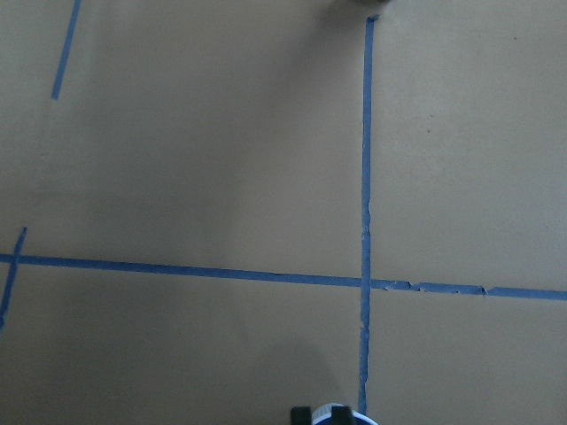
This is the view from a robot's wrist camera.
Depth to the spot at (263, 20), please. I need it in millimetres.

It's about 541 millimetres away.

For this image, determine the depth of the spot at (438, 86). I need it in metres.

I'd say 0.507 metres.

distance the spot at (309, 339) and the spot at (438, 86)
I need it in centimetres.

Best guess: 34.2 centimetres.

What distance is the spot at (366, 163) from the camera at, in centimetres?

That's 48.5 centimetres.

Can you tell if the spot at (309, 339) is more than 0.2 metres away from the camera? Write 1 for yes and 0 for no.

1

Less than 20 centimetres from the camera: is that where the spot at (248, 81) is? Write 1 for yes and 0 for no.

0

